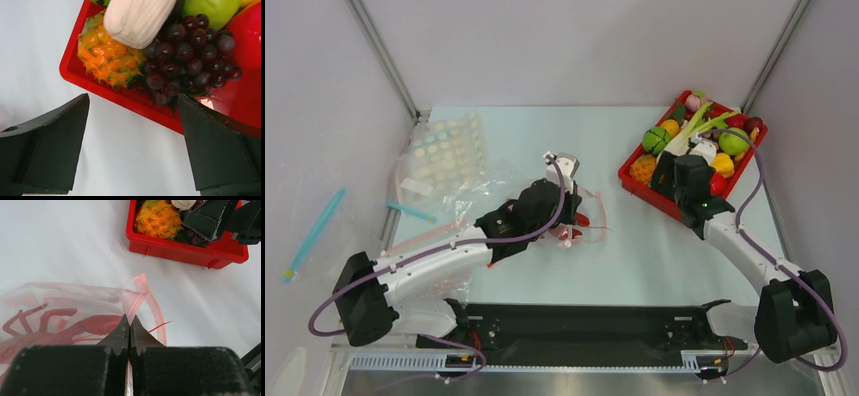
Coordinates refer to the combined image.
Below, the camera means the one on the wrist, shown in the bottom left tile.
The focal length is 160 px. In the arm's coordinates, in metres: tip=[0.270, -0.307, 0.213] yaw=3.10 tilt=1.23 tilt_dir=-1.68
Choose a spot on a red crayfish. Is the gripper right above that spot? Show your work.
Red crayfish: at (70, 328)
Where the gripper would land: (114, 337)
Error right in the image ≈ -0.087 m
Error up in the image ≈ 0.016 m
Image right, in the arm's axes = (cos(yaw), sin(yaw)) = (cos(3.10), sin(3.10)) = (-0.999, 0.042)
Image up, in the arm's axes = (-sin(yaw), cos(yaw)) = (-0.042, -0.999)
Move = error right · image right + error up · image up = -0.087 · (-0.999, 0.042) + 0.016 · (-0.042, -0.999) = (0.086, -0.020) m
Target = tip + move = (0.270, -0.307) + (0.086, -0.020) = (0.356, -0.327) m
Distance to move = √(0.086² + (-0.020)²) = 0.088 m
Lined up (within 0.02 m)? 0.088 ≥ 0.02, so no
